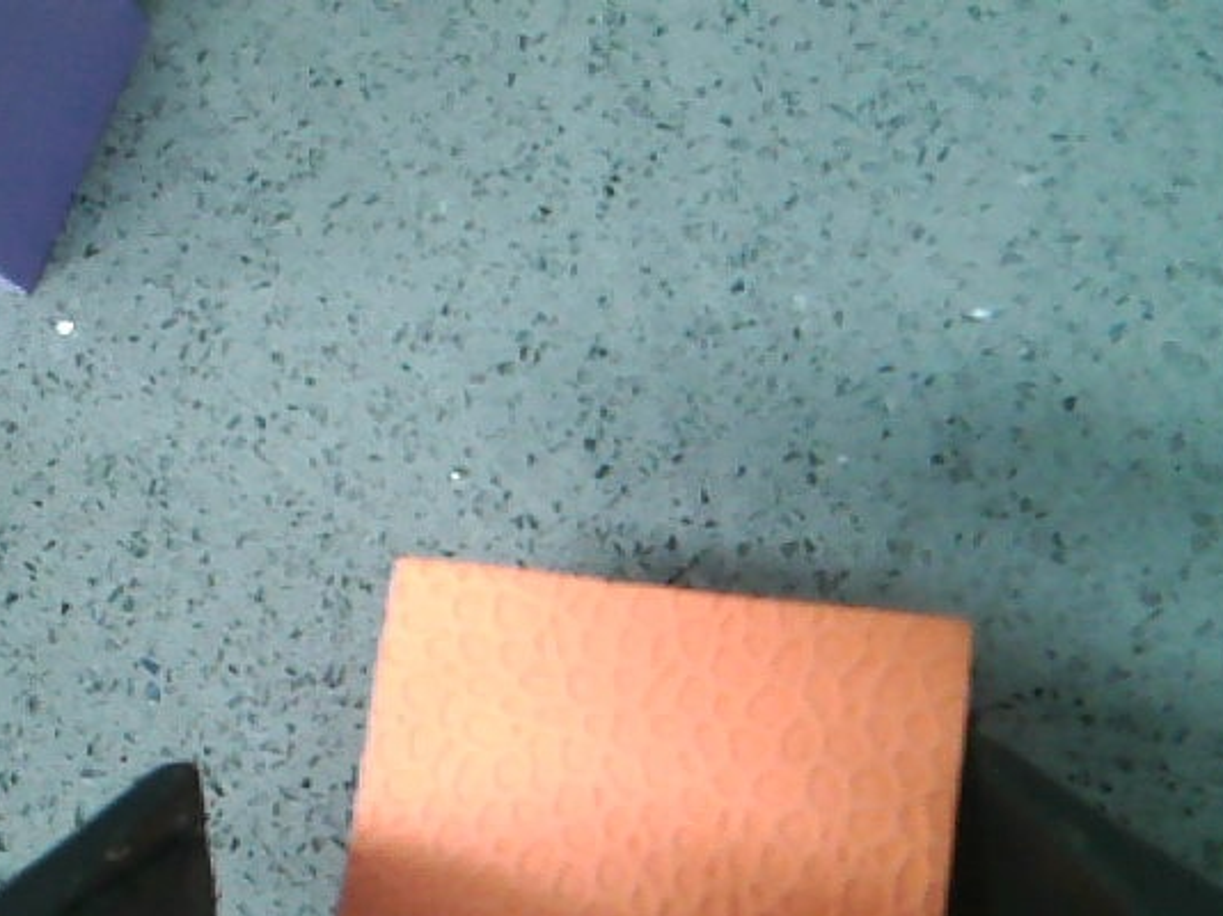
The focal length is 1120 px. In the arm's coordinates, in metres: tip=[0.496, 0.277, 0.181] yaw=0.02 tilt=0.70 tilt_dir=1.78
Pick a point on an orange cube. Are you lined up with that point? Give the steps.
Orange cube: pixel (649, 823)
Going straight down, the gripper lands at: (580, 832)
Gap right in the image: about 0.008 m
Gap up in the image: about 0.001 m
Image right, in the arm's axes = (cos(yaw), sin(yaw)) = (cos(0.02), sin(0.02)) = (1.000, 0.020)
Image up, in the arm's axes = (-sin(yaw), cos(yaw)) = (-0.020, 1.000)
Move = gap right * image right + gap up * image up = 0.008 * (1.000, 0.020) + 0.001 * (-0.020, 1.000) = (0.008, 0.001) m
Goal = tip + move = (0.496, 0.277) + (0.008, 0.001) = (0.504, 0.278) m
Length of the move = sqrt(0.008^2 + 0.001^2) = 0.008 m
Lined up (within 0.02 m)? 0.008 < 0.02, so yes
